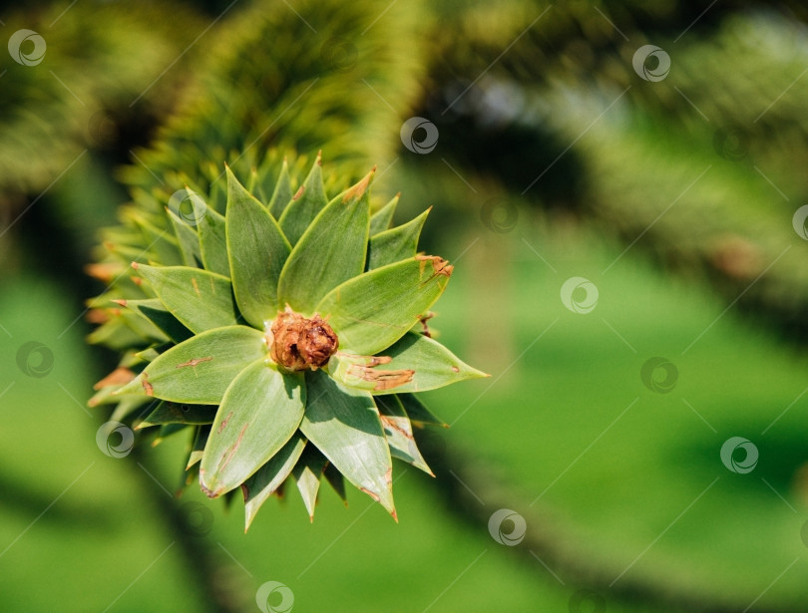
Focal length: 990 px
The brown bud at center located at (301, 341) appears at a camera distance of 8.5 inches.
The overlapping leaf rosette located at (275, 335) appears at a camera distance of 8.8 inches.
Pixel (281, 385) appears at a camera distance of 8.9 inches.
